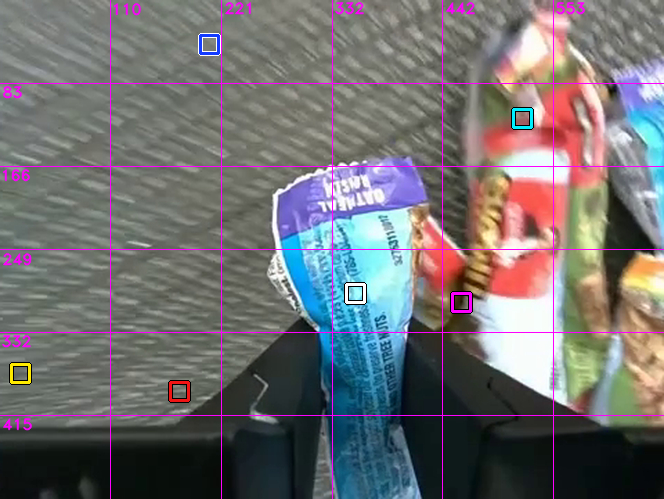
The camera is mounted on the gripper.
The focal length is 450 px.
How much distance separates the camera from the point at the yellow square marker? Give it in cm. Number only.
13.8
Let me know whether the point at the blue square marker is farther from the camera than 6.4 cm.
yes
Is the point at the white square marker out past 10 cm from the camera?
no
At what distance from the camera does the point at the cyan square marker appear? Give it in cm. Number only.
12.2
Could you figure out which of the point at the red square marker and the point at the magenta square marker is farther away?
point at the red square marker
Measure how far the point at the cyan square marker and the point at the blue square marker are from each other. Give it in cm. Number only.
8.9
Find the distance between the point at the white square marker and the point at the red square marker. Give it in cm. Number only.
9.6
